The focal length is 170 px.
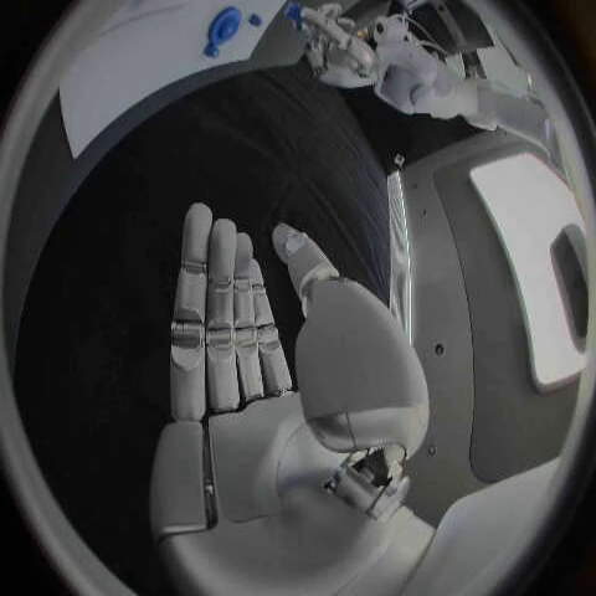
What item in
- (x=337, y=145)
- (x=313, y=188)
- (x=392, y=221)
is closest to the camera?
(x=313, y=188)

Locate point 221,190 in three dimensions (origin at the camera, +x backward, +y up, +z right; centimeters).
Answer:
(-55.4, 32.7, -27.3)

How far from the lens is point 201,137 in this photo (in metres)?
0.507

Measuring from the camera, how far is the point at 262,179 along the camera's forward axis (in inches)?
26.56

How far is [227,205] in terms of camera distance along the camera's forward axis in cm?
56.5

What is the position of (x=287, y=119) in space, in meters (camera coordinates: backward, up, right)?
(-0.840, 0.910, -0.040)

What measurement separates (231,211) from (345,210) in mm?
795

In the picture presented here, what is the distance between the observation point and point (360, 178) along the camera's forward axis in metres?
1.331

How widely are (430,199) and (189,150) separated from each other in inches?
90.10

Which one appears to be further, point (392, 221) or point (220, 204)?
point (392, 221)

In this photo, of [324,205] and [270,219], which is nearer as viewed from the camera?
[270,219]

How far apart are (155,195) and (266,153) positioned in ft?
1.755

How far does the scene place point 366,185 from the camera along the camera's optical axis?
138.5 cm

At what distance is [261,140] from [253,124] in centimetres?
9.6

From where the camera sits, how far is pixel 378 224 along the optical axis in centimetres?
138.8

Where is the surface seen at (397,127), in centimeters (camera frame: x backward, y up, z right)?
(-155.3, 184.9, 140.6)

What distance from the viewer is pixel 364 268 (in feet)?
3.572

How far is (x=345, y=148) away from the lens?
1.258 metres

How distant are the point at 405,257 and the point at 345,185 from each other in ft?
2.690

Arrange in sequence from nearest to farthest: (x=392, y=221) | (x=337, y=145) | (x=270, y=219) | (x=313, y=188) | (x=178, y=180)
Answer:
(x=178, y=180) < (x=270, y=219) < (x=313, y=188) < (x=337, y=145) < (x=392, y=221)

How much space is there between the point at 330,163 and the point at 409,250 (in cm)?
106.2

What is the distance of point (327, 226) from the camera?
904 millimetres

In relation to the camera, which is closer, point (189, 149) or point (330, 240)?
point (189, 149)
